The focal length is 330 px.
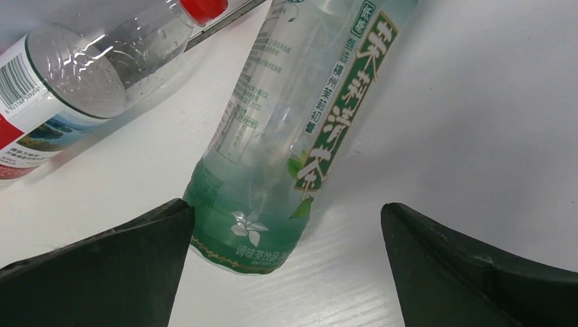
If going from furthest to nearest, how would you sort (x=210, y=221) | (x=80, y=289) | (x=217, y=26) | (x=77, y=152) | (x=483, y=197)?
1. (x=77, y=152)
2. (x=217, y=26)
3. (x=483, y=197)
4. (x=210, y=221)
5. (x=80, y=289)

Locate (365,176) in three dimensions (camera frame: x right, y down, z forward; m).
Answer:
(0.045, 0.007, 0.193)

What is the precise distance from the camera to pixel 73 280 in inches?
2.73

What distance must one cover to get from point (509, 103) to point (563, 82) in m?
0.026

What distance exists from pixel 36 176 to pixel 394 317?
284mm

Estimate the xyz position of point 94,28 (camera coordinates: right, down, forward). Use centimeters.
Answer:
(-11.1, -7.7, 18.8)

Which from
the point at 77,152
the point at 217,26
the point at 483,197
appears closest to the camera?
the point at 483,197

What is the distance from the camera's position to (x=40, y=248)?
263 mm

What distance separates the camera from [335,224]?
19.9cm

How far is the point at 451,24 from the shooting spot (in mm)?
178

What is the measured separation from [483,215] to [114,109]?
0.225m

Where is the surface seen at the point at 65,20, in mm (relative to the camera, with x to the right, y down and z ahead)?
(-125, -80, 185)

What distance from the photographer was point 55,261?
72 mm

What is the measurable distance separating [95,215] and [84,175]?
0.104 ft

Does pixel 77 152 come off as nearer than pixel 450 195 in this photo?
No

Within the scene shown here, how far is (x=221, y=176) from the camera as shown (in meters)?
0.148

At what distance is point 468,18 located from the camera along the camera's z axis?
175mm

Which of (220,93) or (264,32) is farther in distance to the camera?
(220,93)

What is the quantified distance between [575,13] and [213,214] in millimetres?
203

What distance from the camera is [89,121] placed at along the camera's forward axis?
20.0cm

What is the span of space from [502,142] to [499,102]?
2.2 centimetres

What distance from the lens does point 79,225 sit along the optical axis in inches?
9.90
